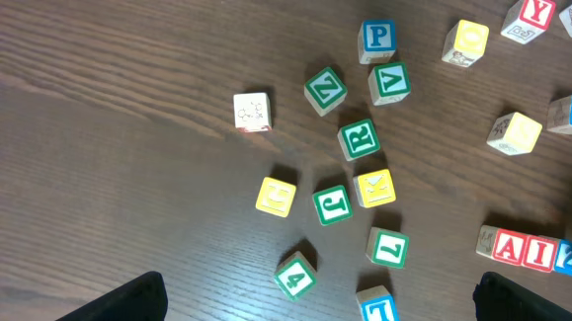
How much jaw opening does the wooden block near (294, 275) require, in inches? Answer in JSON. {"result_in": 1.3}
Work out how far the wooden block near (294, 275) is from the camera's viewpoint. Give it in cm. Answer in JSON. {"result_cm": 28.7}
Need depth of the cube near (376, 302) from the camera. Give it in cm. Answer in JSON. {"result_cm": 28.9}
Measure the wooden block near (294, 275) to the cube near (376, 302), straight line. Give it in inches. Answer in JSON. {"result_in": 3.1}
